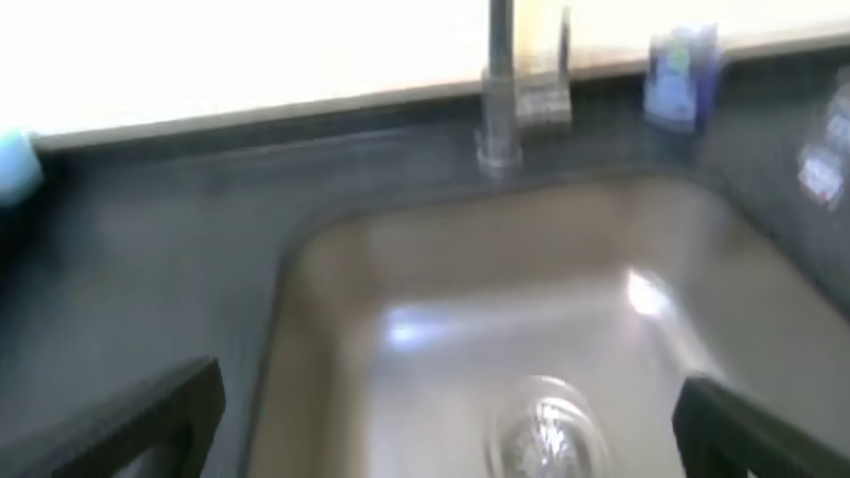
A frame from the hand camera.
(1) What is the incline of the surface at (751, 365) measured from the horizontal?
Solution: about 71°
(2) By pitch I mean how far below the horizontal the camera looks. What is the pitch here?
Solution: about 44°
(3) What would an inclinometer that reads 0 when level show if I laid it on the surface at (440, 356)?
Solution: about 4°
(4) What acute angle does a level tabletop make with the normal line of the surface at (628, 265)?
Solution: about 23°
